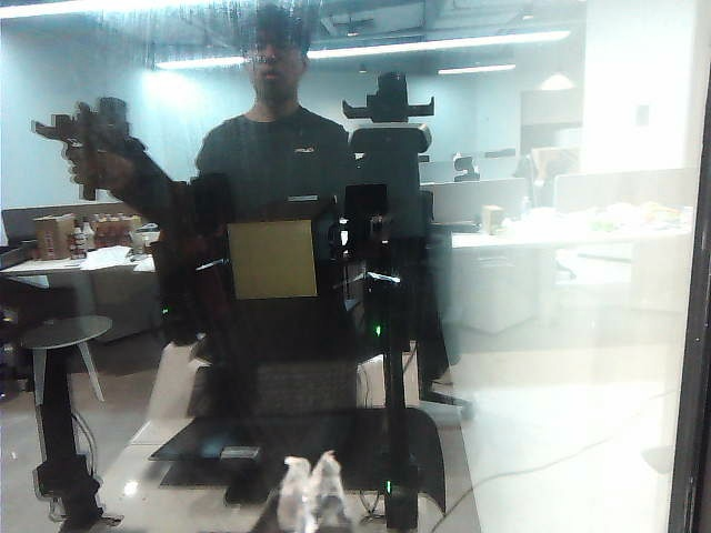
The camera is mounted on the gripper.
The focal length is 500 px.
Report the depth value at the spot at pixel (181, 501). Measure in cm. approximately 102.2 cm
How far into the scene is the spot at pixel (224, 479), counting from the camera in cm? approximately 107.8 cm
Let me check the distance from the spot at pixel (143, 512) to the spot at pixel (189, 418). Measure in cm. approximately 29.8 cm
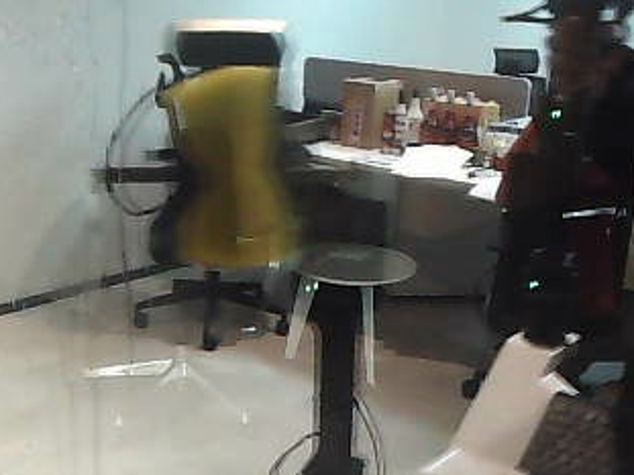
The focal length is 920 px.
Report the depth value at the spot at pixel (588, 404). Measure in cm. approximately 136.8 cm
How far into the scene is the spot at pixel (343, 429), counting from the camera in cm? approximately 108.2 cm
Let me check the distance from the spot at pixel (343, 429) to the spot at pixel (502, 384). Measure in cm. approximately 45.4 cm
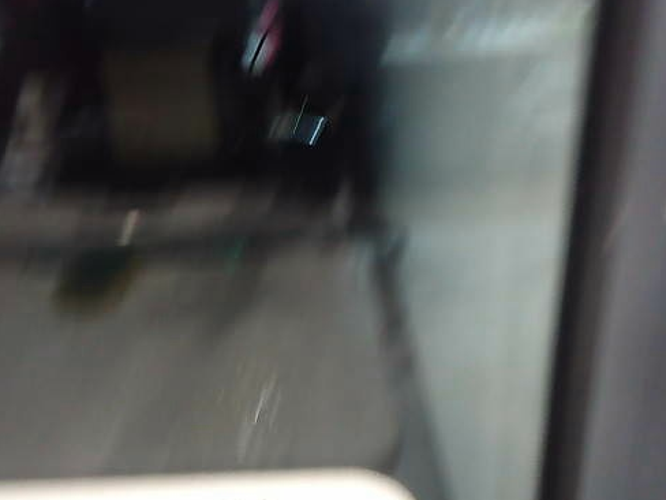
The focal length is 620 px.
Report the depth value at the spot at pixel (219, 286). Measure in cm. approximately 78.5 cm
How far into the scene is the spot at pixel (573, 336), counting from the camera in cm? approximately 43.0 cm
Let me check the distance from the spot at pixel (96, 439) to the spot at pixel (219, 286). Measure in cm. approximately 29.9 cm
